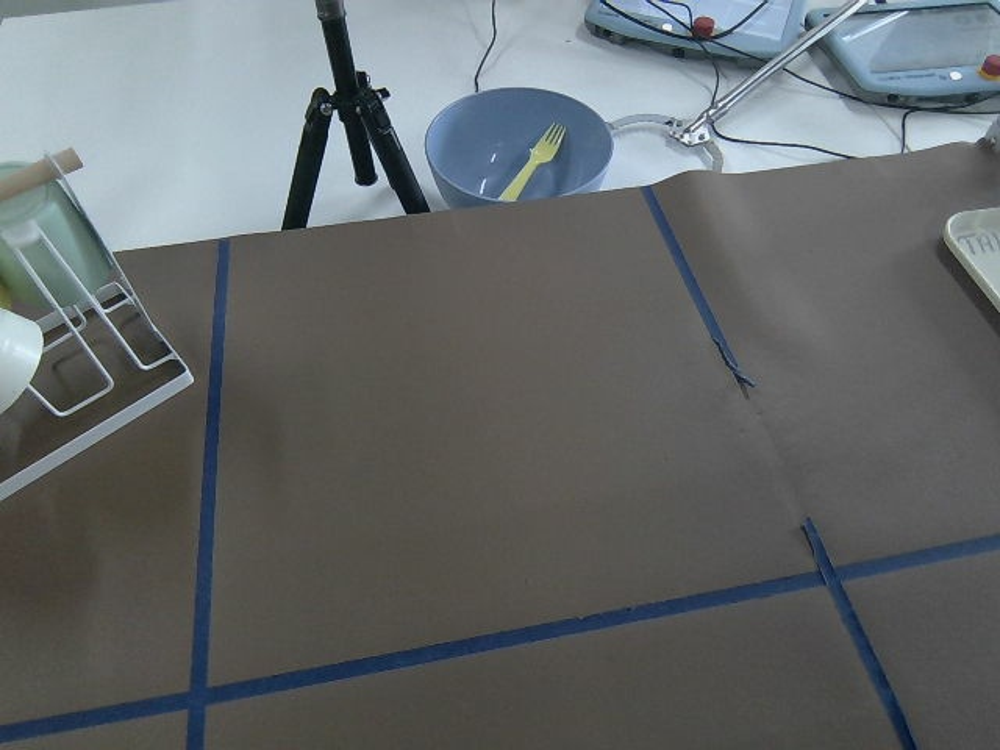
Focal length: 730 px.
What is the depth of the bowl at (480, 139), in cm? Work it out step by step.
Real size ≈ 19.3 cm
Opposite edges: (427, 154), (610, 133)
Size in pixels = √((610 − 427)² + (154 − 133)²) = 184 px
Depth = focal length × real size / size in pixels = 730 × 19.3 / 184 = 76.6 cm
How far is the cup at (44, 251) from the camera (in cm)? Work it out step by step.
Real size ≈ 8.2 cm
Opposite edges: (11, 199), (76, 302)
Size in pixels = √((76 − 11)² + (302 − 199)²) = 122 px
Depth = focal length × real size / size in pixels = 730 × 8.2 / 122 = 49.1 cm
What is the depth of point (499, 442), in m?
0.531
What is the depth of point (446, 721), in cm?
42.0
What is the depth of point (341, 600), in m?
0.462
